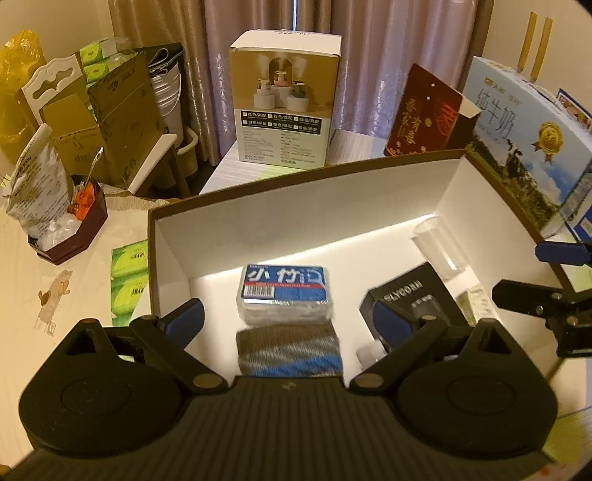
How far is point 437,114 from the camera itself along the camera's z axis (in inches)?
11.77

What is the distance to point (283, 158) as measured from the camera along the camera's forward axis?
0.398 metres

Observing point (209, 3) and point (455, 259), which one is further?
point (209, 3)

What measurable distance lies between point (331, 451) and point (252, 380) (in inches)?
1.09

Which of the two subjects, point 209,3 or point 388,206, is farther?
point 209,3

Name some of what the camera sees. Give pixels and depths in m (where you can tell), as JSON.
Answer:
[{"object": "clear cup", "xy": [440, 244]}, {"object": "black FLYCO shaver box", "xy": [411, 296], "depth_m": 0.236}, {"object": "brown storage box", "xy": [296, 177], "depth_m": 0.227}, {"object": "white humidifier carton", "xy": [285, 99], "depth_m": 0.318}, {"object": "blue floss-pick case", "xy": [285, 292], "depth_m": 0.239}]

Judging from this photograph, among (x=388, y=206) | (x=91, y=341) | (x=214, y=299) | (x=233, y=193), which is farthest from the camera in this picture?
(x=388, y=206)

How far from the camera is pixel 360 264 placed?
1.011 feet

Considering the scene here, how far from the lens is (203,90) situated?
119.7 centimetres

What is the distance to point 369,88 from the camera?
111.9 centimetres

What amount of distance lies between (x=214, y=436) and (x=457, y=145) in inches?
15.98

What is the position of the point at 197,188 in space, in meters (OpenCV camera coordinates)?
(-0.495, -0.250, 1.417)

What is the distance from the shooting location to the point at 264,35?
0.295 metres

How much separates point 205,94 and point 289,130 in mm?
1110

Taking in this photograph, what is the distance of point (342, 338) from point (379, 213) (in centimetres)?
14.8

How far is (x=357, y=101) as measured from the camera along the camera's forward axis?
3.942 feet

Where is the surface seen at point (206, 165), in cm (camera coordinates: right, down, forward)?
(-48.3, -40.0, 152.9)

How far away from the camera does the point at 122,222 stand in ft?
2.305
